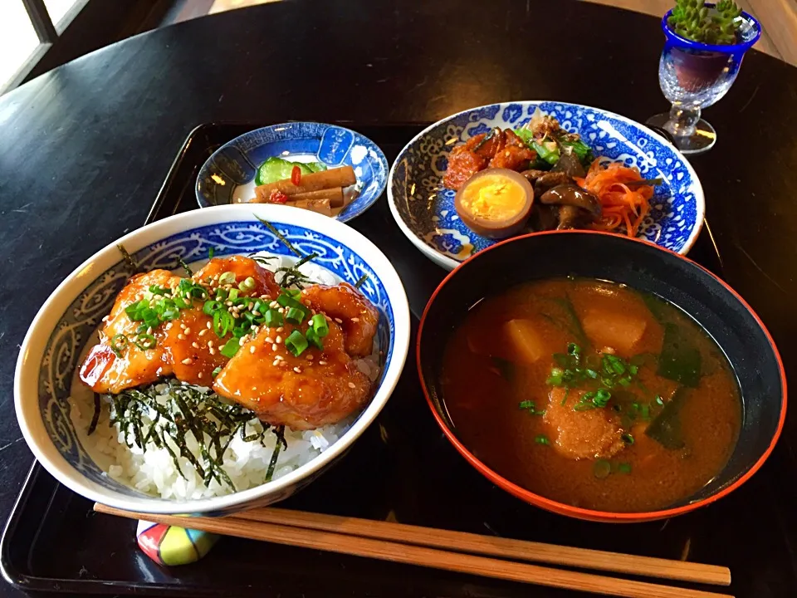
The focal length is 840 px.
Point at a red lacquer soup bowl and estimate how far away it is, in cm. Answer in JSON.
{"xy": [641, 278], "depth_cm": 33.2}
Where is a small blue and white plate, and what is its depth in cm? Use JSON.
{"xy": [592, 126], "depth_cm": 45.4}
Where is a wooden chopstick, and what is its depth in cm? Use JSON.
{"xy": [497, 545], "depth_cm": 27.8}
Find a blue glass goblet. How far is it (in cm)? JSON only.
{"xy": [699, 80], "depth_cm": 43.6}
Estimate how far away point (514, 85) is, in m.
0.50
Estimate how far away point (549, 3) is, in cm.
55.4
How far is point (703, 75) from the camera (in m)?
0.43
